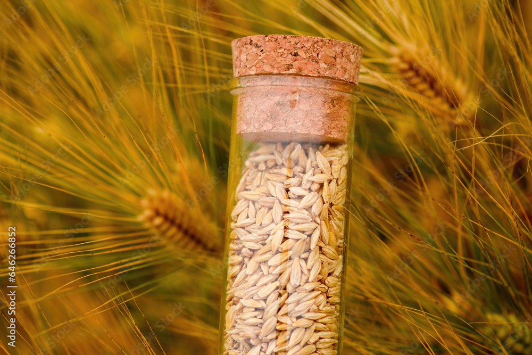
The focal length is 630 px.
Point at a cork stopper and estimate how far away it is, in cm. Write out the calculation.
Position in the image: (296, 57)
Endpoints: (233, 52), (359, 60)
Size in the image = sqrt((359 - 233)^2 + (60 - 52)^2) = 126 px
Physical size ≈ 3.6 cm
Distance from the camera = focal length * physical size / size in the image = 630 * 3.6 / 126 = 18.0 cm
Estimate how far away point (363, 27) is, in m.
0.220
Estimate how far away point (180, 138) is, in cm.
23.6
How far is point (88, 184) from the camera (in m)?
0.231
